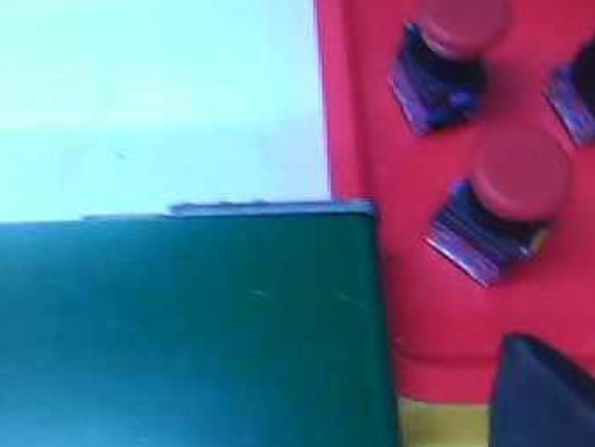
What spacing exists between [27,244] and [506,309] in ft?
0.669

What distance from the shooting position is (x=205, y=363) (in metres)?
0.299

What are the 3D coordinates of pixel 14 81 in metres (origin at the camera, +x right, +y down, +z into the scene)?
(-0.138, -0.069, 0.409)

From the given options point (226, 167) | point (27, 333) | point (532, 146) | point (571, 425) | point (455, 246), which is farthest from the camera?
point (226, 167)

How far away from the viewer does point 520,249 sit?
35.2 cm

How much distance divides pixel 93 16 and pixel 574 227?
25.0 cm

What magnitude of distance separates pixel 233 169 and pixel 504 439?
296 mm

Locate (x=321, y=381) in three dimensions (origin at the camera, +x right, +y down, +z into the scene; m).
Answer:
(0.008, 0.054, 0.301)

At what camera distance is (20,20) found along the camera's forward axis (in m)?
0.421

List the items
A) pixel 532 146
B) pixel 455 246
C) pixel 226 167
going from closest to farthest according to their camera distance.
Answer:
pixel 532 146, pixel 455 246, pixel 226 167

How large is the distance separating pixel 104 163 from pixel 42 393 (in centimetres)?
13.6

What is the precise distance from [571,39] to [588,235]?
0.102 meters

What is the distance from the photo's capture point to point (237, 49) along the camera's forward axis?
1.393 feet

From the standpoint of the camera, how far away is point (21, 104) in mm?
405

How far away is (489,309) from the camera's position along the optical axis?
0.383 metres

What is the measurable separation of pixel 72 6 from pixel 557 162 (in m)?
0.247

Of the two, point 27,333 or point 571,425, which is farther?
point 27,333

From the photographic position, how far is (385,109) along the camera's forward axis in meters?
0.415

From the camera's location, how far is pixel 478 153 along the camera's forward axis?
1.075ft

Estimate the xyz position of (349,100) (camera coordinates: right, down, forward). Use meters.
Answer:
(0.023, -0.054, 0.383)

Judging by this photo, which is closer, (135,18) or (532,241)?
(532,241)

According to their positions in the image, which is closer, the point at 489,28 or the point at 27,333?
the point at 27,333

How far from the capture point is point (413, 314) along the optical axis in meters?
0.379
